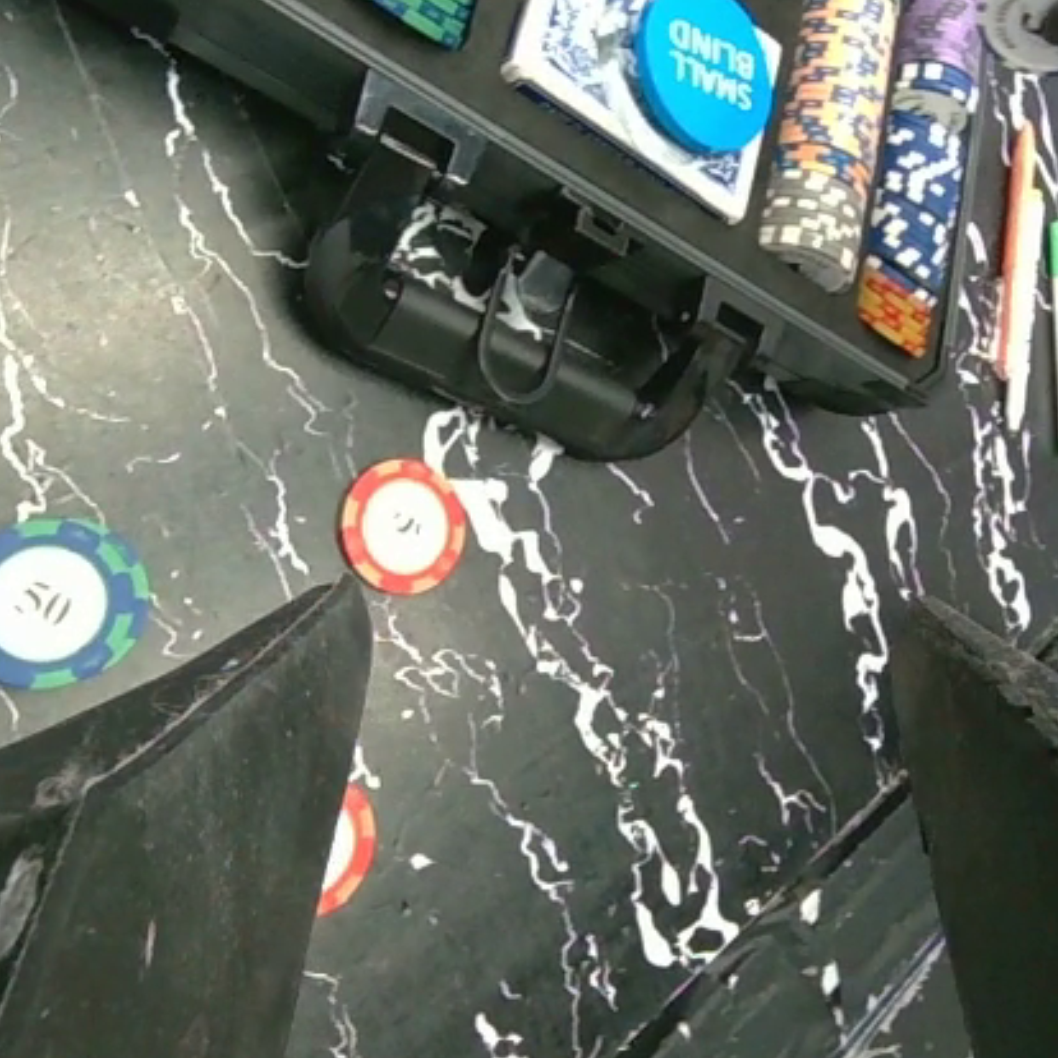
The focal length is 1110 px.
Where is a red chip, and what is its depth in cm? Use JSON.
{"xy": [407, 527], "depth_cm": 32.5}
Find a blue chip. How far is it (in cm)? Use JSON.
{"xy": [701, 52], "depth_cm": 31.8}
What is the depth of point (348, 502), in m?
0.32
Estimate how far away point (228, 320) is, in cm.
29.9
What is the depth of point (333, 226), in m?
0.29
